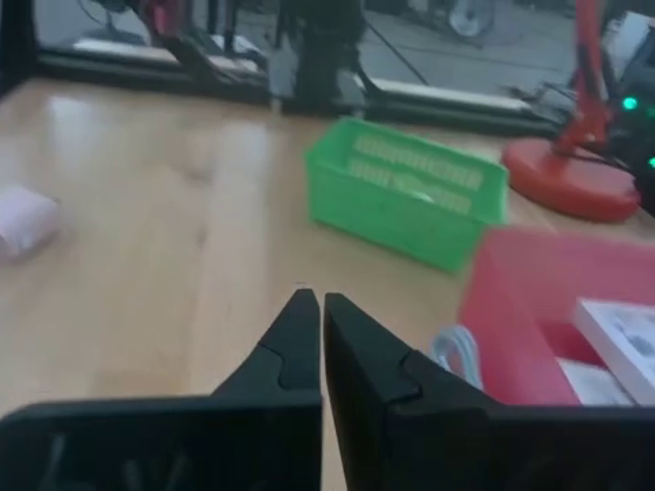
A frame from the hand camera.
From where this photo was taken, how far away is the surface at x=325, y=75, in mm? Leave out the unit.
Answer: 548
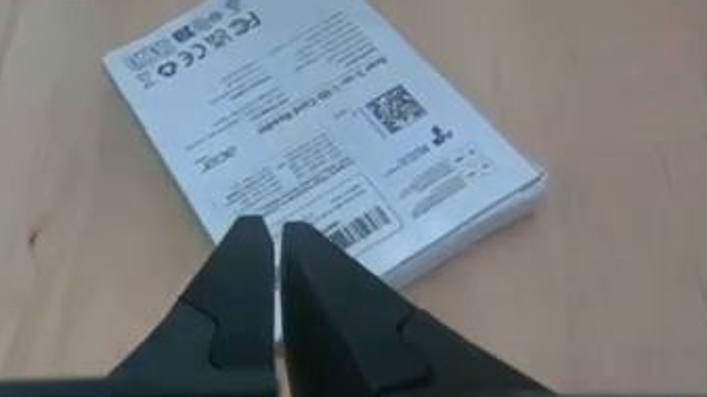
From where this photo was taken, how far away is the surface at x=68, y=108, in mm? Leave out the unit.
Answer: 225
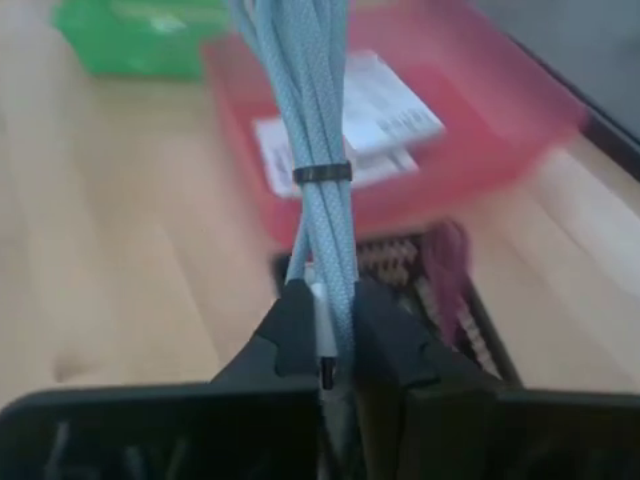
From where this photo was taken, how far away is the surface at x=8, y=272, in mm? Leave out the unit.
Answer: 284
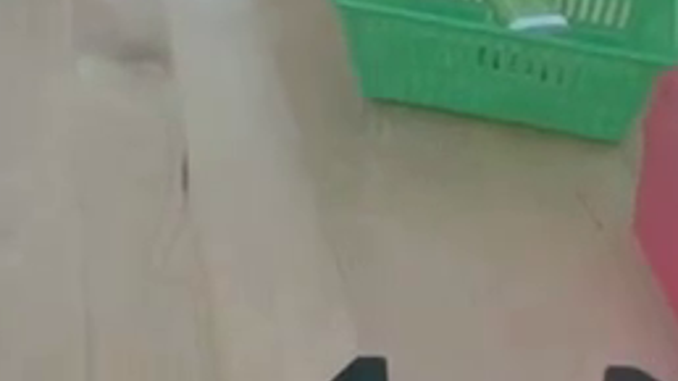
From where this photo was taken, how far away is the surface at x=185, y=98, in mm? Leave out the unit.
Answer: 412
